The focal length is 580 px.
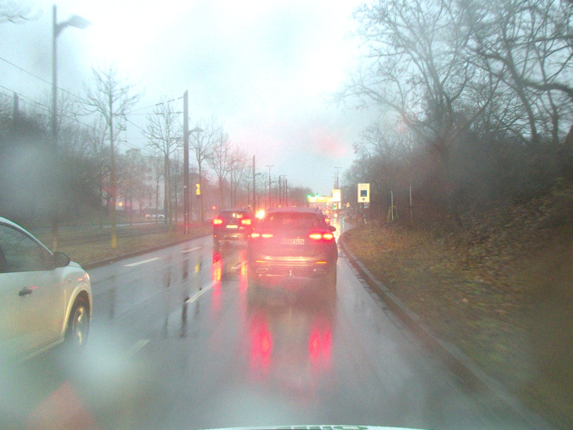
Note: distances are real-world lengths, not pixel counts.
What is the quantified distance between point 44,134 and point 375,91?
90.5ft

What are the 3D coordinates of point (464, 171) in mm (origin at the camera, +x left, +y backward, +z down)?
(-8062, -26059, -1875)

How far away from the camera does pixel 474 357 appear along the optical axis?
5787 mm

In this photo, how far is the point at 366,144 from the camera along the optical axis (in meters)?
53.8

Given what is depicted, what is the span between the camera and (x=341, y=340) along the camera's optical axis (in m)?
10.7

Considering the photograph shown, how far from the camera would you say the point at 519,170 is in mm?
20798

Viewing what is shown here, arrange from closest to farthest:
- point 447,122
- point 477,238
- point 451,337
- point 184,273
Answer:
point 451,337 → point 477,238 → point 447,122 → point 184,273

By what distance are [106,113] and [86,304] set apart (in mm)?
16884

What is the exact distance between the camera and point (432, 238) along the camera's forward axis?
20928 mm

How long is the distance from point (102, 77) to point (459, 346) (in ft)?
59.7

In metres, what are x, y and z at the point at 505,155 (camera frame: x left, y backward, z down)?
(-8.60, -22.64, -2.22)

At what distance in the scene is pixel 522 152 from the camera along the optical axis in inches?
866

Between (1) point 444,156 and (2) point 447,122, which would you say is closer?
(1) point 444,156

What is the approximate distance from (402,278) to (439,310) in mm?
4249

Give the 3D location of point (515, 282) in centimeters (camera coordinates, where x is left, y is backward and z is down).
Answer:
(-388, -978, 110)

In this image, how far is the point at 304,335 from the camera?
10.8 m

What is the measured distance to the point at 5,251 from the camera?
4499 mm

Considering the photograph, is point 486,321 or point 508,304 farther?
point 508,304

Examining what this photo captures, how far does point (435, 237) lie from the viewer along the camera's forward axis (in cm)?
2310

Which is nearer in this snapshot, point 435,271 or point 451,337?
point 451,337

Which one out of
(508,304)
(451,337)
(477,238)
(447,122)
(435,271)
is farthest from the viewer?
(447,122)

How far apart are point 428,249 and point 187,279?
97.2ft

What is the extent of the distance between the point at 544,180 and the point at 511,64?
9604 mm
